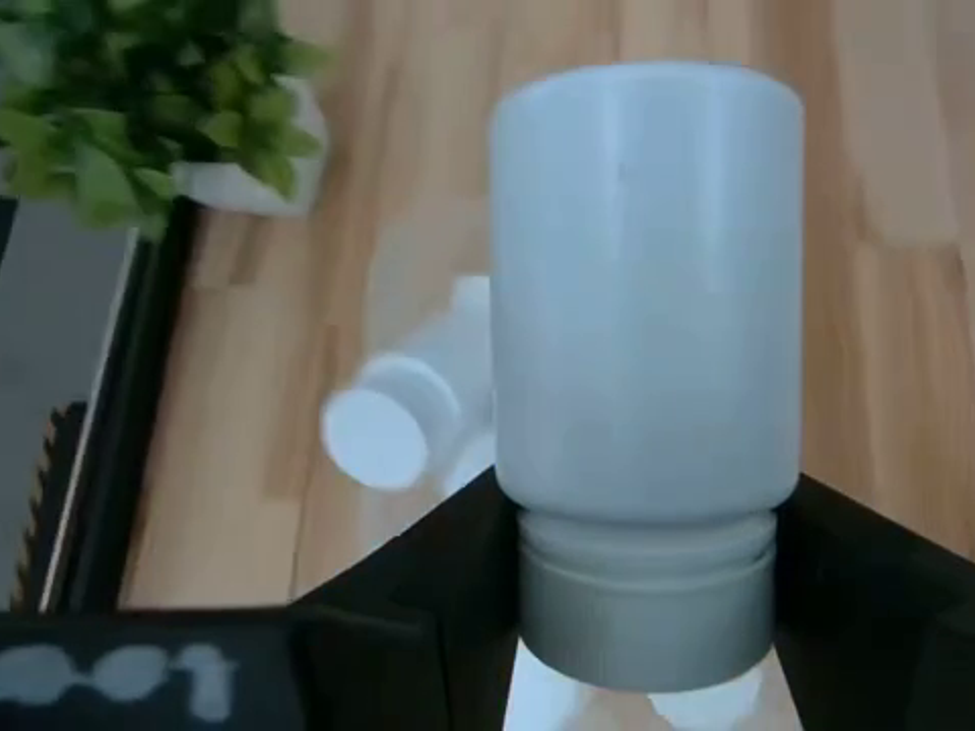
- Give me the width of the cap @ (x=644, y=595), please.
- Looks like 0.8 inches.
